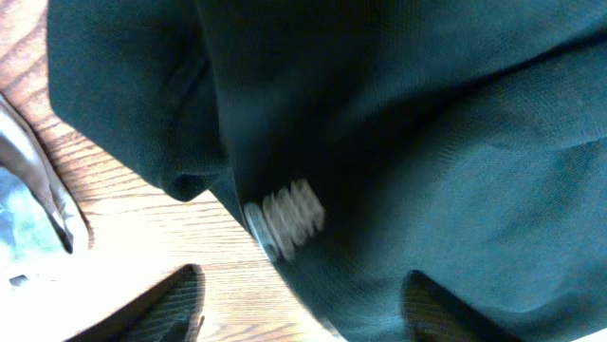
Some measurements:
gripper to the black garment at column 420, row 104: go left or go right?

Right.

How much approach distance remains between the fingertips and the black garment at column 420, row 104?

49 mm.

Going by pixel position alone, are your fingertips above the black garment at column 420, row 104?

No.

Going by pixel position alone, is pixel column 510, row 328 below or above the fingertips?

Below.

